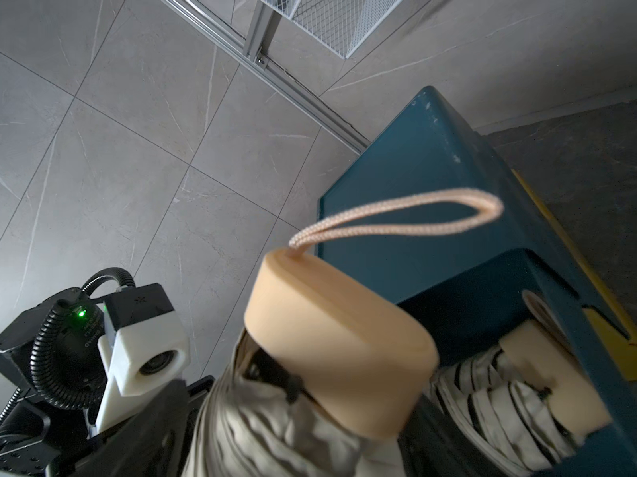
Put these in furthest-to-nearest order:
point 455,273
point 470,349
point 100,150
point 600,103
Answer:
1. point 100,150
2. point 600,103
3. point 470,349
4. point 455,273

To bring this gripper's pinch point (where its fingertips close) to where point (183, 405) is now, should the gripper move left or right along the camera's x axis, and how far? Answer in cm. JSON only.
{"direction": "left", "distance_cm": 3.8}

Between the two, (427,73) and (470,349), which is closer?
(470,349)

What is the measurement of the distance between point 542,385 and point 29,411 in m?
0.341

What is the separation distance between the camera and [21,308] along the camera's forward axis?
500mm

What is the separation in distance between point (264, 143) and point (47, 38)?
0.463 meters

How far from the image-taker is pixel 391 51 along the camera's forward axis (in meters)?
0.480

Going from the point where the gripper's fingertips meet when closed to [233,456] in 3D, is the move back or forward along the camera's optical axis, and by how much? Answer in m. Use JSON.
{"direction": "back", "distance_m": 0.030}

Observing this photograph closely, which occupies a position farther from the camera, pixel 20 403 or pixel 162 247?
pixel 162 247

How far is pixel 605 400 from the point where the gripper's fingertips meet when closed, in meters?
0.118

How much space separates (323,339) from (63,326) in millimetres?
203

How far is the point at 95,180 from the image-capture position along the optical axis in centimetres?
53.4

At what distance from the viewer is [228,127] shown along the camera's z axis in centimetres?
64.0

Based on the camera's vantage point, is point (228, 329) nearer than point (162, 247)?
No

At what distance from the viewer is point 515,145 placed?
43.9 centimetres

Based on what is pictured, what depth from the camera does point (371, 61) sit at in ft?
1.692

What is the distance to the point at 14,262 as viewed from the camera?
1.601 ft

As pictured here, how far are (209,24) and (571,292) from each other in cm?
74.2

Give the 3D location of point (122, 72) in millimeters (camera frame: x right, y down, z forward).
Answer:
(-420, -332, 535)

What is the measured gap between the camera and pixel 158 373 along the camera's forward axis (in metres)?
0.135

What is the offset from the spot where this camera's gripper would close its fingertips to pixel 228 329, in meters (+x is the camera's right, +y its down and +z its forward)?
(-0.235, 0.175, 0.598)

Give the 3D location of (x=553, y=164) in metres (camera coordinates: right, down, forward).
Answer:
(0.305, -0.090, 0.383)

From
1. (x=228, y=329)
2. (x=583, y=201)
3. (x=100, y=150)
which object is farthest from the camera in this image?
(x=228, y=329)

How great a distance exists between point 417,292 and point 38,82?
75.7 centimetres

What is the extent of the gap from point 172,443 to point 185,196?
2.036 feet

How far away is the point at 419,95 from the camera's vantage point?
0.279m

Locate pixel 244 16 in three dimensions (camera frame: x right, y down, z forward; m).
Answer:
(-0.157, -0.432, 0.546)
